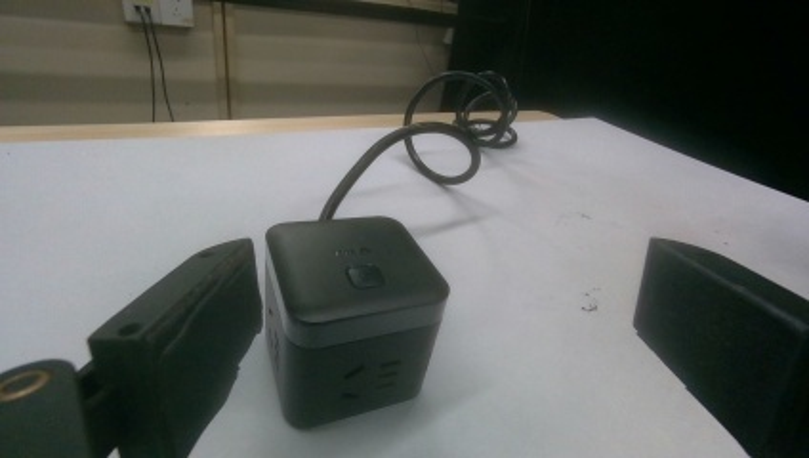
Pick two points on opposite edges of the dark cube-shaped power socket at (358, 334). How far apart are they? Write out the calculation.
Actual size: about 7.7 cm
Endpoints: (354, 220), (361, 413)
Apparent size = sqrt((361 - 354)^2 + (413 - 220)^2) = 193 px
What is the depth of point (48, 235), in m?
0.226
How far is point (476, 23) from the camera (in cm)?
136.8
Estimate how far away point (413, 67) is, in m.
1.689
